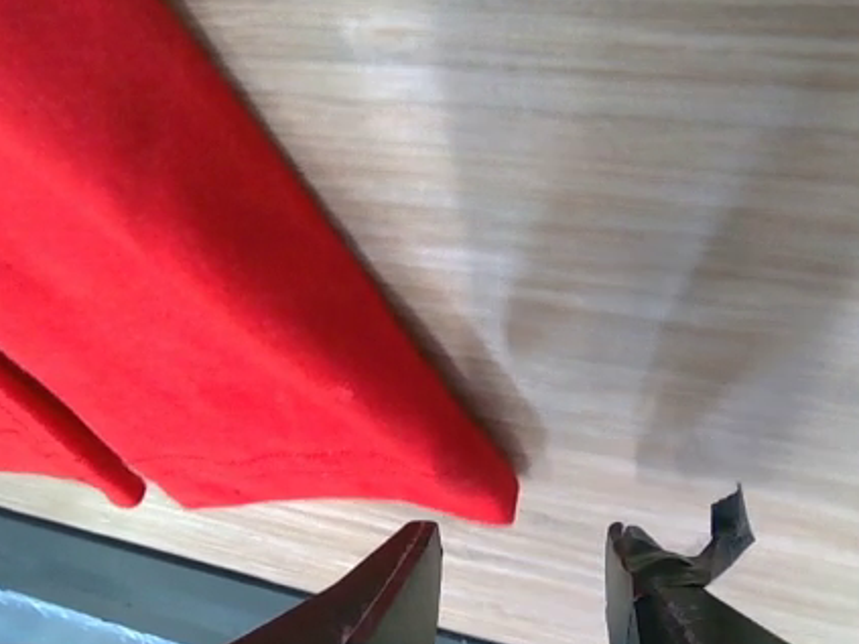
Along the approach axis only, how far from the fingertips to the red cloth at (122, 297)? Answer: Estimated 3.6 cm.
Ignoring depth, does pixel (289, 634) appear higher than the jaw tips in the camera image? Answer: No.
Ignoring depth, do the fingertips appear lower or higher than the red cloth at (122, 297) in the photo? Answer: The fingertips are lower in the photo.
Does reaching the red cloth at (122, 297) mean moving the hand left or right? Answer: I'm going with left.
